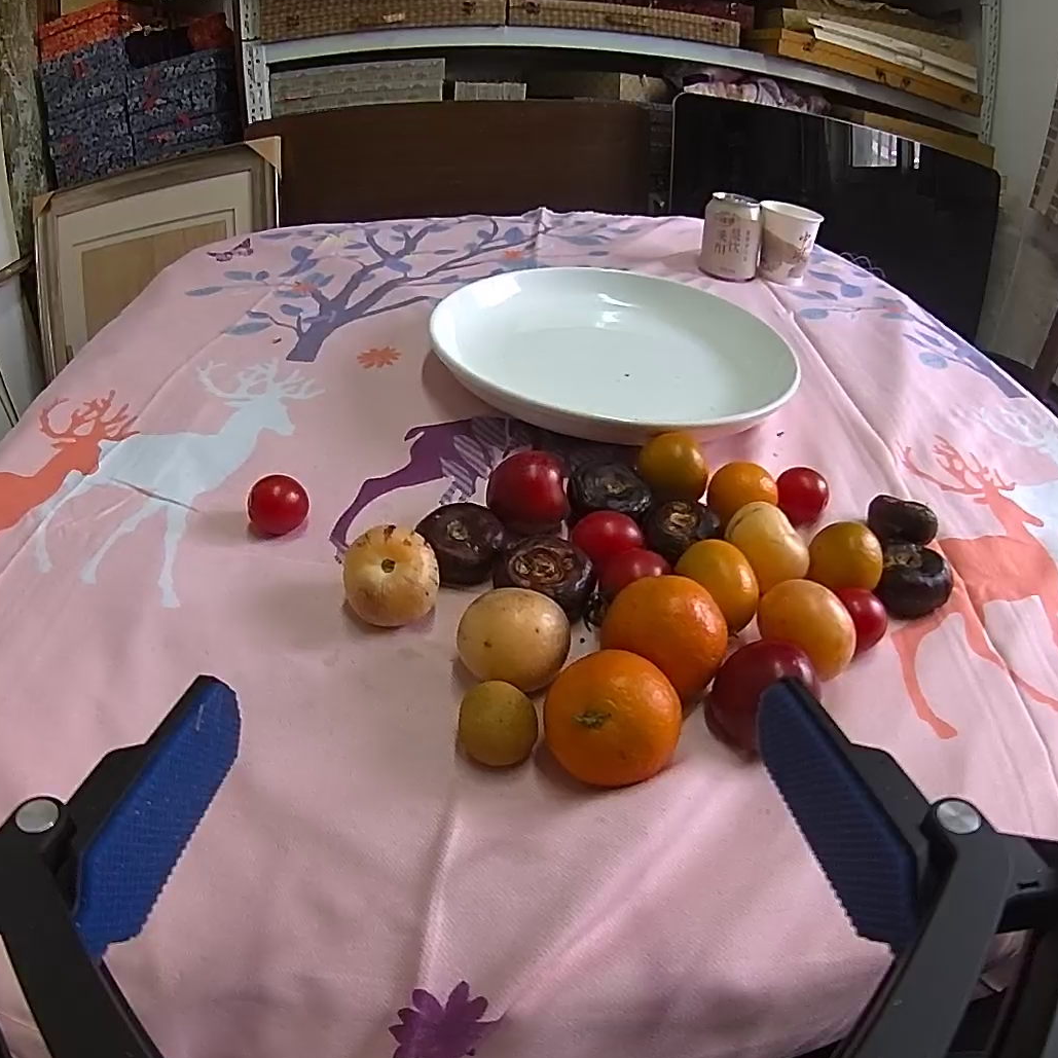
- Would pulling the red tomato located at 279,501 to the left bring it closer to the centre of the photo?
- no
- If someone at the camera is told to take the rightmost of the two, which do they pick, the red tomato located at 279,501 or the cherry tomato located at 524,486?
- the cherry tomato
